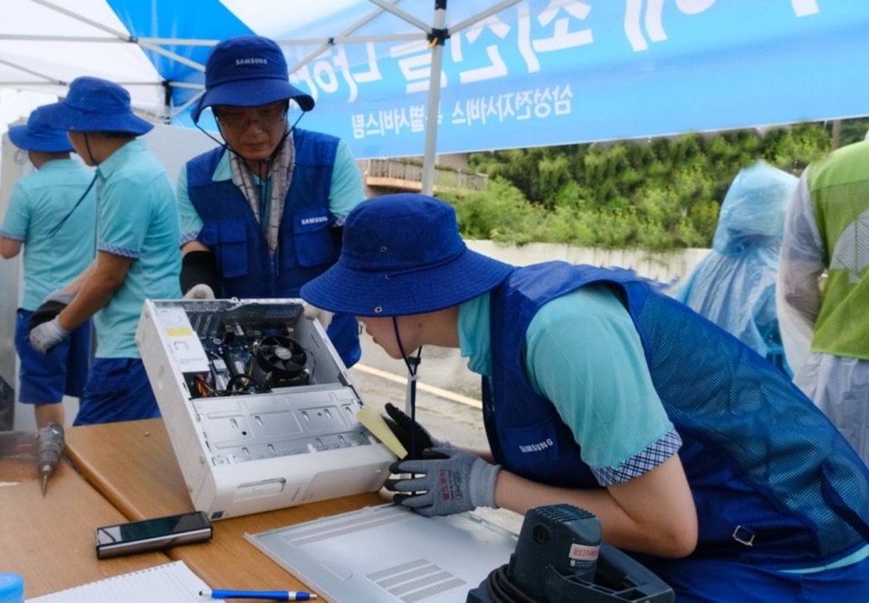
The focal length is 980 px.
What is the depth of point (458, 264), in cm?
136.3
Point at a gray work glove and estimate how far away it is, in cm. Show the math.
Location: (444, 483)
Opposite edges: (386, 484), (497, 479)
Span in pixels = √((497 - 386)² + (484 - 479)²) = 111 px
True span ≈ 16.6 cm
Depth = focal length · true span / span in pixels = 980 · 16.6 / 111 = 146.6 cm
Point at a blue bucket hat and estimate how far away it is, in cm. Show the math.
Location: (404, 261)
Opposite edges: (302, 286), (512, 266)
Span in pixels = √((512 - 302)² + (286 - 266)²) = 211 px
True span ≈ 28.9 cm
Depth = focal length · true span / span in pixels = 980 · 28.9 / 211 = 134.2 cm
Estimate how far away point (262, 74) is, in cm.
198.5
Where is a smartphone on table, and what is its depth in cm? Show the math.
Location: (152, 534)
Opposite edges: (97, 544), (210, 524)
Span in pixels = √((210 - 97)² + (544 - 524)²) = 115 px
True span ≈ 15.7 cm
Depth = focal length · true span / span in pixels = 980 · 15.7 / 115 = 133.8 cm
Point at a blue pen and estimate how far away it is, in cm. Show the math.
Location: (260, 595)
Opposite edges: (199, 593), (316, 596)
Span in pixels = √((316 - 199)² + (596 - 593)²) = 117 px
True span ≈ 14.5 cm
Depth = focal length · true span / span in pixels = 980 · 14.5 / 117 = 121.5 cm
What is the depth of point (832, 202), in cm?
205.5
